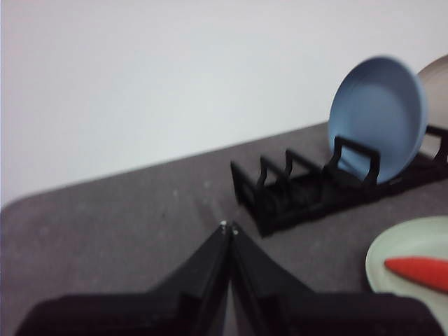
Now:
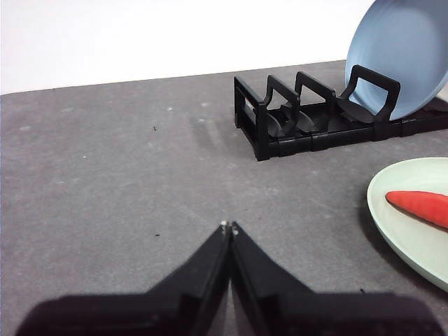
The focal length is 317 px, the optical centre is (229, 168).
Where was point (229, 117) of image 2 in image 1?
[231, 196]
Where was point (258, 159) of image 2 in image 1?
[262, 237]
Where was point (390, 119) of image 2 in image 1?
[378, 182]
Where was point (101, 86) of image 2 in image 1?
[111, 177]
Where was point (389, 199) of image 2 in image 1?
[388, 266]
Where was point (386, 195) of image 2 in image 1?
[384, 262]
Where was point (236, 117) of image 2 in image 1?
[237, 196]
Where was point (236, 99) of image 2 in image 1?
[234, 180]
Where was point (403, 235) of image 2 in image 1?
hidden
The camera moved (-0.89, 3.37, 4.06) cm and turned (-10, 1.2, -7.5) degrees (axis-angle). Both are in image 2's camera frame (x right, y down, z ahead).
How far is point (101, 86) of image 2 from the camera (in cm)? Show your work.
Match in image 1: (111, 177)
Lens distortion: small
Without the rotation = (111, 177) rotated by (10, -1.2, 7.5) degrees = (105, 105)
Parallax in y = 105 - 86 = 19 px
Pixels from centre = 105 - 168 = -63 px
Depth = (focal length * move down - pixels from centre * move ahead) / parallax = (317 * 3.37 - (-63) * 4.06) / 19 = (1068.29 - (-255.78)) / 19 = 1324.07 / 19 = 69.7 cm
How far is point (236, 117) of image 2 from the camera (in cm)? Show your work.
Match in image 1: (237, 196)
Lens distortion: small
Without the rotation = (237, 196) rotated by (10, -1.2, 7.5) degrees = (230, 141)
Parallax in y = 141 - 117 = 24 px
Pixels from centre = 141 - 168 = -27 px
Depth = (focal length * move down - pixels from centre * move ahead) / parallax = (317 * 3.37 - (-27) * 4.06) / 24 = (1068.29 - (-109.62)) / 24 = 1177.91 / 24 = 49.1 cm
